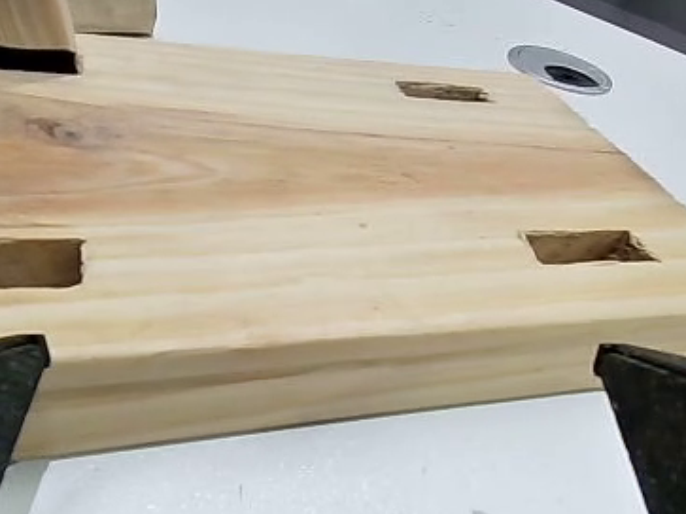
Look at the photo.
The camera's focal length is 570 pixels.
Q1. does point (286, 418) sit closer to the lens than point (70, 63) does
A1. yes

Q2. What's the length of the vector from point (286, 418) to point (206, 189)? No need to be exact.
A2. approx. 2 inches

Q3. Measure the straight-line distance from point (174, 424) to point (450, 144). No need to be exact.
A3. approx. 5 inches

Q4. What's the camera's distance to point (450, 144)? No need to be exact.
A4. approx. 7 inches

